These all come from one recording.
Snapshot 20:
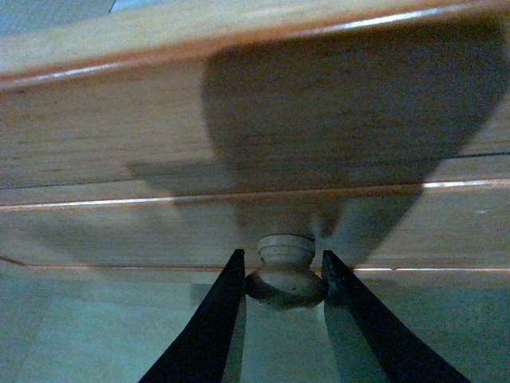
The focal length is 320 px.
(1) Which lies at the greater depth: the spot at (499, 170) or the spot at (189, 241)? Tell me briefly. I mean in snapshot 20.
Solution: Farther: the spot at (189, 241)
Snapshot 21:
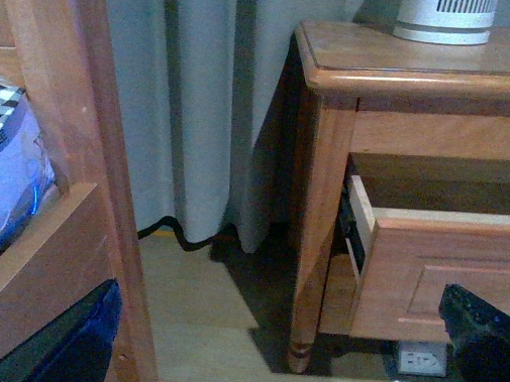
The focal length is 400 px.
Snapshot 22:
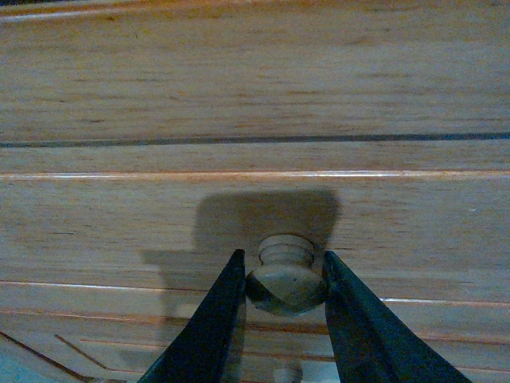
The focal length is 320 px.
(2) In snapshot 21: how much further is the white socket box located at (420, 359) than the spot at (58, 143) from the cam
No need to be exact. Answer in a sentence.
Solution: The white socket box located at (420, 359) sits 11 inches further back.
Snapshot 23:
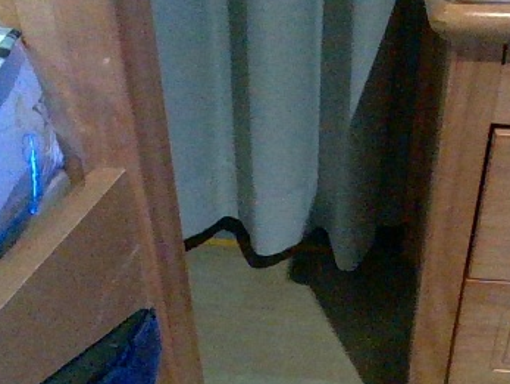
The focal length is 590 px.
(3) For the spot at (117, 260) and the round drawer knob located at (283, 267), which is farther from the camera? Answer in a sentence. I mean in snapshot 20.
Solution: The farther one is the spot at (117, 260).
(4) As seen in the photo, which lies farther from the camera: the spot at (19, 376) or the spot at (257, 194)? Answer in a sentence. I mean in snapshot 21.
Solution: The spot at (257, 194) is deeper.
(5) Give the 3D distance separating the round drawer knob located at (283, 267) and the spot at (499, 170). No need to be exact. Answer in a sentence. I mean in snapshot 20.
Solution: My estimate is 2 inches.
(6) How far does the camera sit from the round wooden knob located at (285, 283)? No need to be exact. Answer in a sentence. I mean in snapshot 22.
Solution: Its depth is about 3 inches.
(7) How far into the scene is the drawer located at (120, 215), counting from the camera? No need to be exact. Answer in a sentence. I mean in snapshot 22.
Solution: I'd estimate 4 inches.
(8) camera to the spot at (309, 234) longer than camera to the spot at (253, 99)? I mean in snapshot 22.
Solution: yes
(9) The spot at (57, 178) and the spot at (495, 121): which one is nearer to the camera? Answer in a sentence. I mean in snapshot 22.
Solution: The spot at (495, 121) is closer to the camera.
